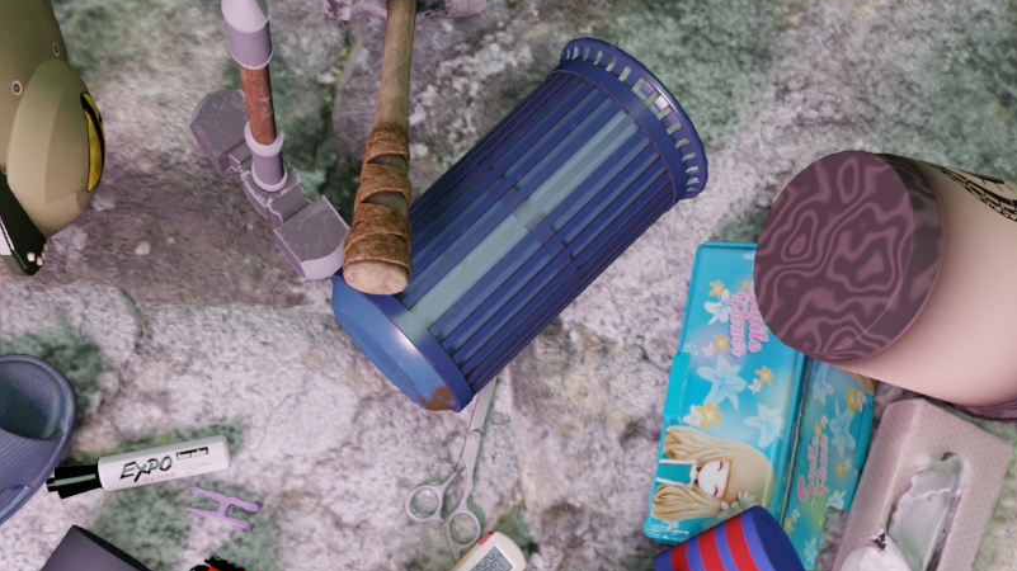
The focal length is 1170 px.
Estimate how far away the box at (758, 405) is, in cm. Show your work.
Edge pixels: (731, 243), (673, 544)
Actual size ≈ 22.4 cm
Size in the image = √((731 − 673)² + (544 − 243)²) = 307 px
Distance from the camera = focal length × actual size ÷ size in the image = 1170 × 22.4 ÷ 307 = 85.4 cm
